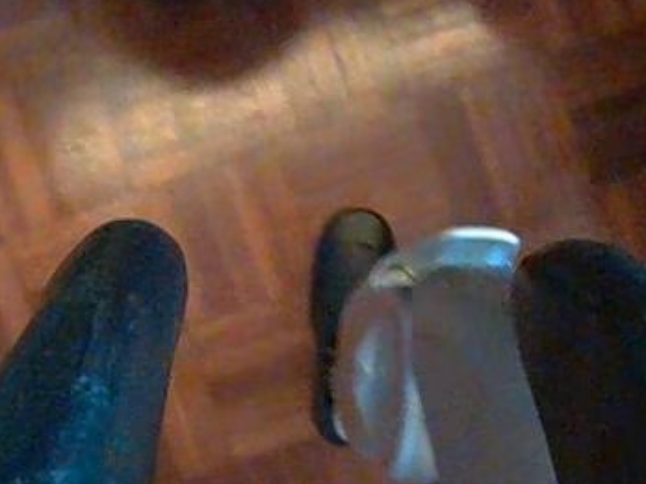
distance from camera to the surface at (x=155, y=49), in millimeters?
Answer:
approximately 619 mm
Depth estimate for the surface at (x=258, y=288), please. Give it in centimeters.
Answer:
approximately 62.4 cm
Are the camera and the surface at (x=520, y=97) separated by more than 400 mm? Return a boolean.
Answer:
true
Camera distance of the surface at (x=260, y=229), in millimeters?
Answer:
approximately 622 mm
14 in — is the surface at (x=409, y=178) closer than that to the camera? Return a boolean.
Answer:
false
